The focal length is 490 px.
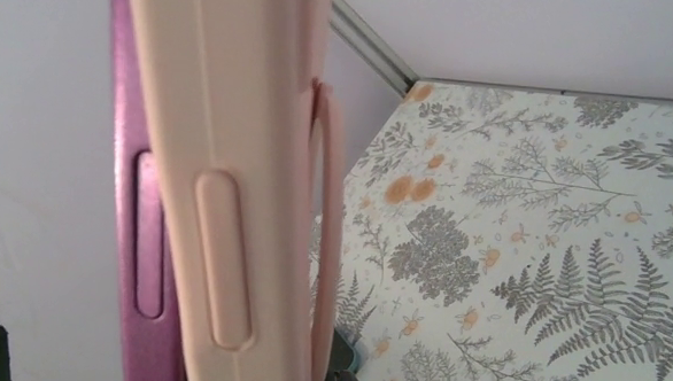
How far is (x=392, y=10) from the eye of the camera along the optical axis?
60.6 centimetres

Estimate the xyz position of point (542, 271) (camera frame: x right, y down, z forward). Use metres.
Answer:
(0.161, 0.064, 0.400)

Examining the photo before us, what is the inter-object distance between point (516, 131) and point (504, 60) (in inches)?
3.13

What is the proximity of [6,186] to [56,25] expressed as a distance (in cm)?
20.3

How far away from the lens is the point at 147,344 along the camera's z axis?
5.7cm

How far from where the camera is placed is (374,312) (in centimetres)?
50.6

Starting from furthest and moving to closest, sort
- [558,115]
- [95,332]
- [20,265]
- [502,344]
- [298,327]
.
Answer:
[95,332] → [20,265] → [558,115] → [502,344] → [298,327]

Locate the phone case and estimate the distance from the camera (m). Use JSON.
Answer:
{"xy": [226, 121], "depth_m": 0.043}

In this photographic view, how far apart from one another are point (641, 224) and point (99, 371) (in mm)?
691

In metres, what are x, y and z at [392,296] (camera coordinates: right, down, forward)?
(0.056, 0.108, 0.501)

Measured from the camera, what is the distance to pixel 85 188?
0.611 meters

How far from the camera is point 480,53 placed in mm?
558

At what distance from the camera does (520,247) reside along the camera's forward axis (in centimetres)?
42.7

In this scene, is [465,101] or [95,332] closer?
[465,101]

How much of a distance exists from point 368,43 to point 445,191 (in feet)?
0.915

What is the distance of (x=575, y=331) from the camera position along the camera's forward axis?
353 mm

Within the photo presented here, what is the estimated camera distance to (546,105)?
503 mm

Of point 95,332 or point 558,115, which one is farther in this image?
point 95,332
